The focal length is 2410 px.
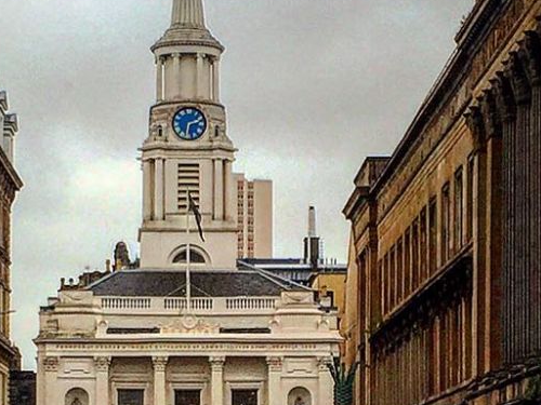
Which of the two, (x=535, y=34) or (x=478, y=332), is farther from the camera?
(x=478, y=332)

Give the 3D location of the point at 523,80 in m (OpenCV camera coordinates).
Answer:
(6.01, -2.91, 57.72)

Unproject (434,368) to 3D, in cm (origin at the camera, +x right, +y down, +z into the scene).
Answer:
(537, 546, 7921)

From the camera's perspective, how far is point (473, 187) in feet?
218

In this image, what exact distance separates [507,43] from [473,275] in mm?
9552

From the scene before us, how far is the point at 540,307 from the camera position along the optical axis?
5455 centimetres

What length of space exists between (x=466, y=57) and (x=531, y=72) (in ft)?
42.7

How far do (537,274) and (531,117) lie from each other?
12.3ft

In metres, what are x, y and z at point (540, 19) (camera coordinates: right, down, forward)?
(5.84, -3.96, 52.50)

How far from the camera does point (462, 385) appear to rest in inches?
2747

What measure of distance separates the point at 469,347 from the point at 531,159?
13.5m

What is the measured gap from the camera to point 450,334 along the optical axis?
74.0 metres

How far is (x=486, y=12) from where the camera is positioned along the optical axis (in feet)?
202

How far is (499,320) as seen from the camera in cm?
6239

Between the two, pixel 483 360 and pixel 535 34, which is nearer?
pixel 535 34

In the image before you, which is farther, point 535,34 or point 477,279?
point 477,279

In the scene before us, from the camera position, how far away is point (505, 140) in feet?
202

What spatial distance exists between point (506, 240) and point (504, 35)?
519cm

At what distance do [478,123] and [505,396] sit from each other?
962 centimetres

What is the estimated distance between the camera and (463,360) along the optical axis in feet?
230

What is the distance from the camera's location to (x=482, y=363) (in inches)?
2533
